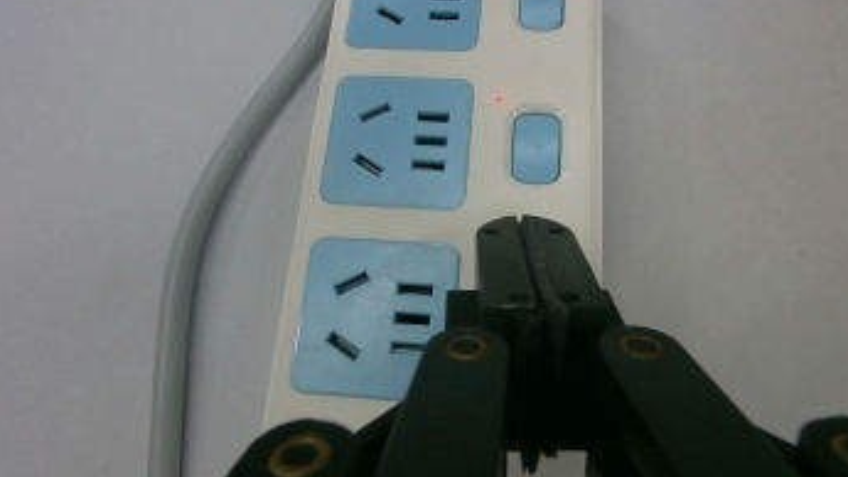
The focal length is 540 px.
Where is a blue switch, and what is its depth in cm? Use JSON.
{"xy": [537, 126], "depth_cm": 13.1}
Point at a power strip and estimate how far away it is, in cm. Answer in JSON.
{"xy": [455, 138], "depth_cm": 12.9}
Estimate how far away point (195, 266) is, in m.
0.152
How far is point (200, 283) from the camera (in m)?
0.151
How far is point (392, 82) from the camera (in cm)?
13.4
